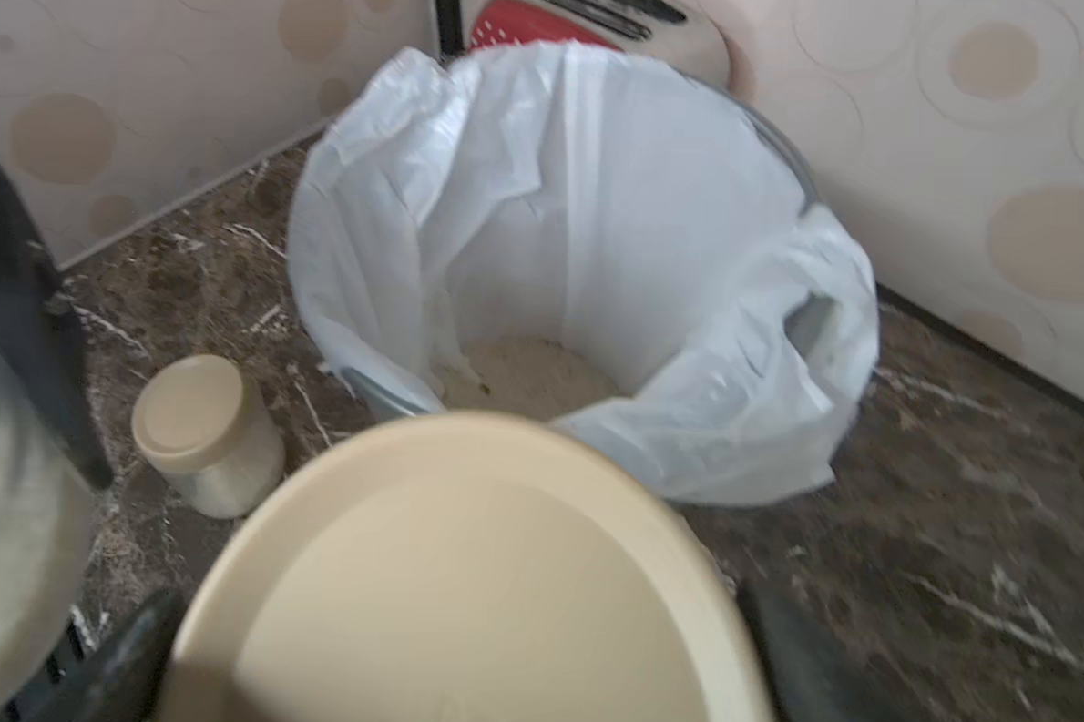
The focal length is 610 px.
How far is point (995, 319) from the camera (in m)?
0.571
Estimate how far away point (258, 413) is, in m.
0.468
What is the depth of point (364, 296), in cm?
35.7
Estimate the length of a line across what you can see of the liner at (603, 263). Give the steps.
Physical size ~ 27.1 cm
Edges: (301, 175), (878, 343)
Size in the image = sqrt((878 - 301)**2 + (343 - 175)**2) = 601 px
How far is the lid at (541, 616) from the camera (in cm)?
7.8
